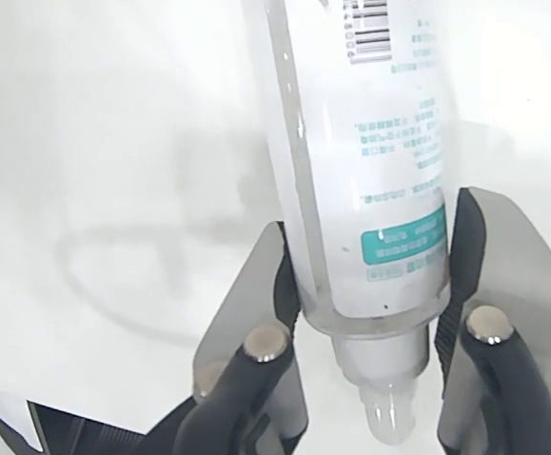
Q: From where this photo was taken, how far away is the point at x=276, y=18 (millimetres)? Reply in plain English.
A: The estimated depth of the point at x=276, y=18 from the camera is 86 millimeters.
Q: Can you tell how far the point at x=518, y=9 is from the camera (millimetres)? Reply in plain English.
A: The camera is separated from the point at x=518, y=9 by 101 millimeters.
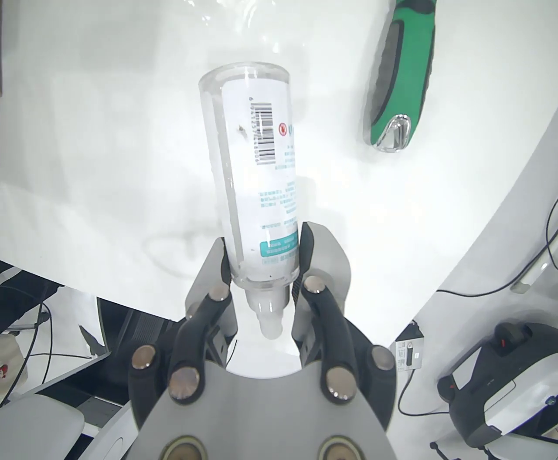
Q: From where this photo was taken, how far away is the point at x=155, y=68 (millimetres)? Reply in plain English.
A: The estimated depth of the point at x=155, y=68 from the camera is 140 millimeters.
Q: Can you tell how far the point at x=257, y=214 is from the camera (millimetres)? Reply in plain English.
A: The camera is separated from the point at x=257, y=214 by 92 millimeters.
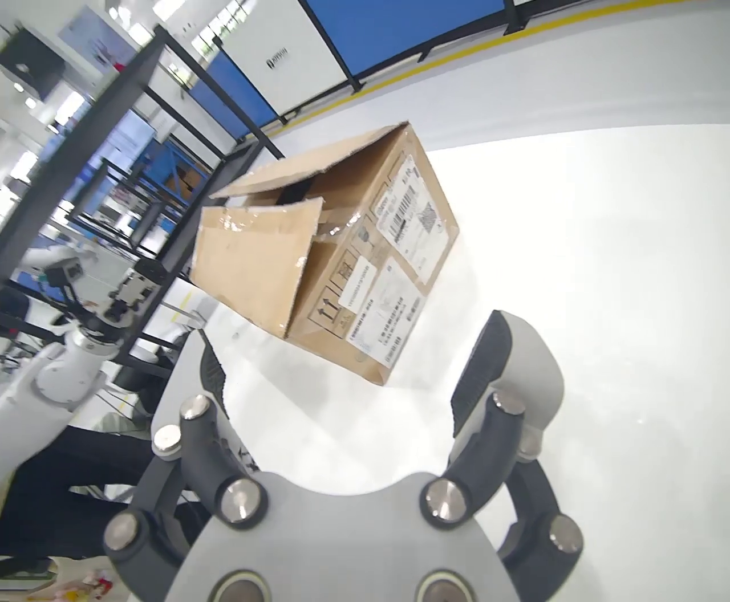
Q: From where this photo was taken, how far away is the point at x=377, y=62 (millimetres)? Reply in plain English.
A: The estimated depth of the point at x=377, y=62 from the camera is 2230 millimeters.
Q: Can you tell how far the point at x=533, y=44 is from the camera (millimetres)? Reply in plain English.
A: The camera is separated from the point at x=533, y=44 by 1440 millimeters.
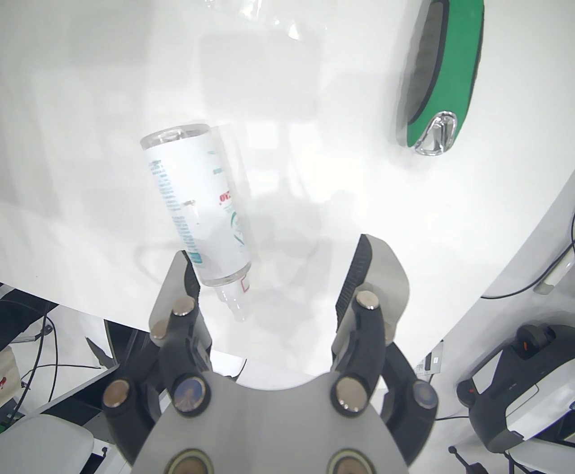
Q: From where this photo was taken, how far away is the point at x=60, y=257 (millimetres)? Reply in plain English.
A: The estimated depth of the point at x=60, y=257 from the camera is 197 millimeters.
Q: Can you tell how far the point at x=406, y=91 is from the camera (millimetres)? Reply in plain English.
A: The camera is separated from the point at x=406, y=91 by 116 millimeters.
